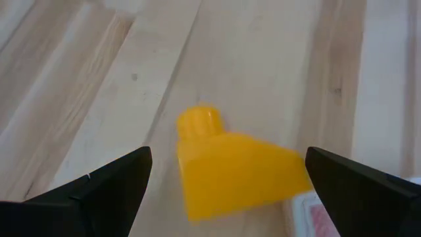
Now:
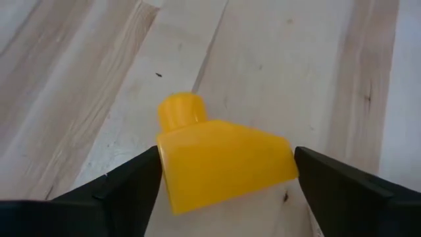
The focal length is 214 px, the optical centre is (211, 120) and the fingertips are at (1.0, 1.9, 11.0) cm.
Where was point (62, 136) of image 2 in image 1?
[44, 135]
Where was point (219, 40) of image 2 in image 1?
[192, 43]
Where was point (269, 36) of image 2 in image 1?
[239, 37]
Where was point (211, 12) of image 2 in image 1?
[184, 18]
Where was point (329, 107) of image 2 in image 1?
[299, 101]
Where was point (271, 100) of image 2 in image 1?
[242, 97]
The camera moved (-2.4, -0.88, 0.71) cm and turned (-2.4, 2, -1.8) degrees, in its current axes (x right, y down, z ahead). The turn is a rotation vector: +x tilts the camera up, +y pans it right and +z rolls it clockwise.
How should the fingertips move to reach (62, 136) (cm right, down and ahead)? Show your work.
Match in image 1: (44, 135)
Lens distortion: small
With the camera's turn undone = (44, 135) rotated by (2.4, -2, 1.8) degrees = (32, 121)
Disparity in x = 32 − 62 = -30 px
Pixels from centre = 32 − 211 = -179 px
Depth = (focal length × move right − pixels from centre × move ahead) / disparity = (214 × (-2.4) − (-179) × 0.71) / (-30) = (-513.6 − (-127.09)) / (-30) = -386.51 / (-30) = 12.9 cm
Right of the camera = (x − centre x) × depth / focal length = (62 − 211) × 12.9 / 214 = -9.0 cm
Down from the camera = (y − centre y) × depth / focal length = (136 − 120) × 12.9 / 214 = 1.0 cm
Offset = (right, down, depth) − fingertips = (-9.0, 1.0, 12.9) − (1.0, 1.9, 11.0) = (-10.0, -0.9, 1.9) cm
Between the fingers? no
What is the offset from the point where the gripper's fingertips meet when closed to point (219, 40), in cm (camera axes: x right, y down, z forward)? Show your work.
Match in image 1: (192, 43)
Lens distortion: small
With the camera's turn undone = (192, 43) rotated by (2.4, -2, 1.8) degrees = (187, 32)
Disparity in x = 187 − 219 = -32 px
Pixels from centre = 187 − 211 = -24 px
Depth = (focal length × move right − pixels from centre × move ahead) / disparity = (214 × (-2.4) − (-24) × 0.71) / (-32) = (-513.6 − (-17.04)) / (-32) = -496.56 / (-32) = 15.5 cm
Right of the camera = (x − centre x) × depth / focal length = (219 − 211) × 15.5 / 214 = 0.6 cm
Down from the camera = (y − centre y) × depth / focal length = (40 − 120) × 15.5 / 214 = -5.8 cm
Offset = (right, down, depth) − fingertips = (0.6, -5.8, 15.5) − (1.0, 1.9, 11.0) = (-0.4, -7.7, 4.5) cm
Between the fingers? no
